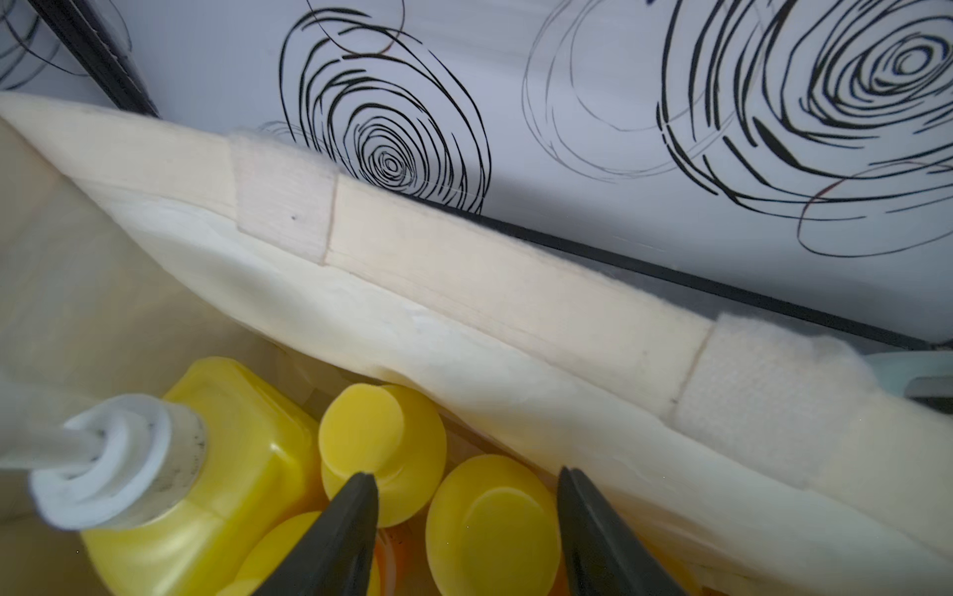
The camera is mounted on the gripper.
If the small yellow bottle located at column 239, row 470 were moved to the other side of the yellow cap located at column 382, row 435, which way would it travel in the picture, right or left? right
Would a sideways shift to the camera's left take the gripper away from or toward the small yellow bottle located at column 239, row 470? toward
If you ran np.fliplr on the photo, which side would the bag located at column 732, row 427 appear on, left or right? left
